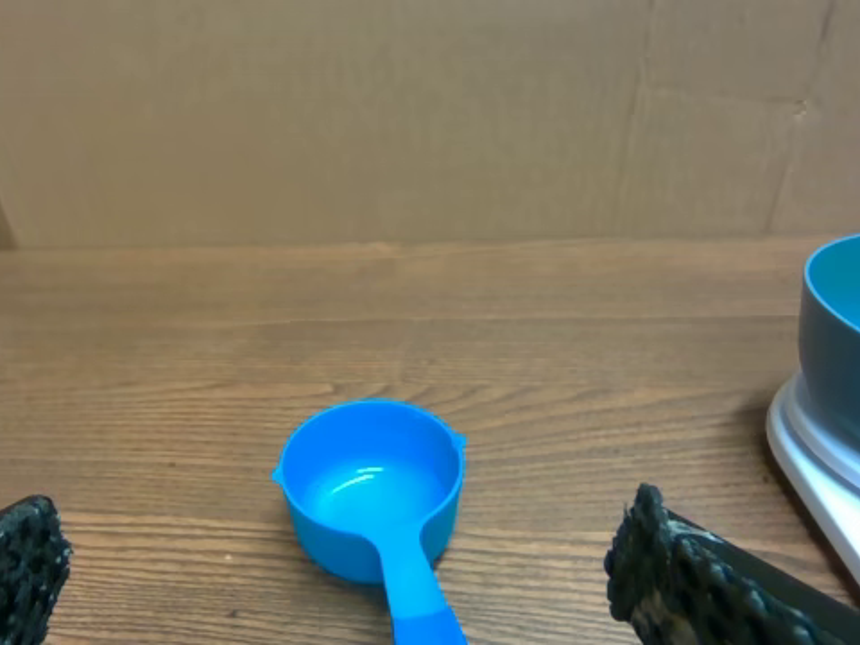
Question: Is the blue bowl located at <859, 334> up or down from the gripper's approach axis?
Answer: down

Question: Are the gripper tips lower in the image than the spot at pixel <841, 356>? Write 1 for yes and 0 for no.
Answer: 1

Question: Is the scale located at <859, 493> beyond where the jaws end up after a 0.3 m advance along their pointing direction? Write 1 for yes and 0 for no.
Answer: 0

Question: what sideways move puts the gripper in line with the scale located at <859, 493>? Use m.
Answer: 0.235 m right

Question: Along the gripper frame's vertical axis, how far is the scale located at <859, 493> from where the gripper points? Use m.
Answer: 0.114 m down

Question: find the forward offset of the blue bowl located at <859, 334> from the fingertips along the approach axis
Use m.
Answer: 0.145 m

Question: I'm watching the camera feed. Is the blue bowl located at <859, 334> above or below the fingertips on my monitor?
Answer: above

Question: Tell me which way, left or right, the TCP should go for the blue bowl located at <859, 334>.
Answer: right

